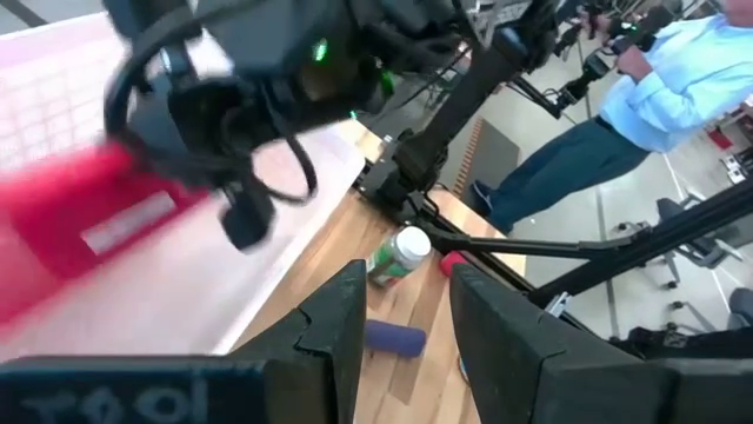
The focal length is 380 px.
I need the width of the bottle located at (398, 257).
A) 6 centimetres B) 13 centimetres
A
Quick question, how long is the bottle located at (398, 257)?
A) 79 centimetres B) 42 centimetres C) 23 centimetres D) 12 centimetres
D
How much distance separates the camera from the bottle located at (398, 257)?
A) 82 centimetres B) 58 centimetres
B
